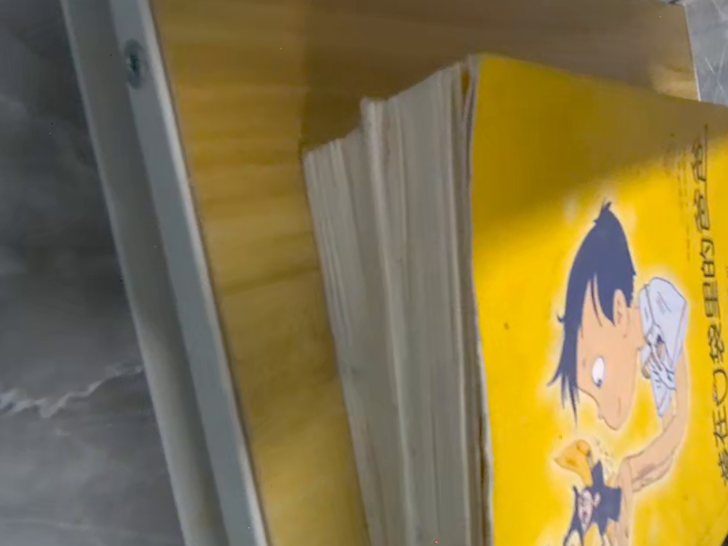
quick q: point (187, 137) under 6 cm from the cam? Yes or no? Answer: No.
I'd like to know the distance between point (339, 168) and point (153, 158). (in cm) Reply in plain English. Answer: In the real scene, point (339, 168) and point (153, 158) are separated by 3.4 cm, point to point.
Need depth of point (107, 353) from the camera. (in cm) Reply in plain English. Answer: The camera is separated from point (107, 353) by 13.9 cm.
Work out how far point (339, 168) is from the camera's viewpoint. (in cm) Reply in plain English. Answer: From the lens, point (339, 168) is about 12.1 cm away.
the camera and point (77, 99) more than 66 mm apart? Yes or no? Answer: Yes.
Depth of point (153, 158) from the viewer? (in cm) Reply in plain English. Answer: Point (153, 158) has a depth from the camera of 11.6 cm.
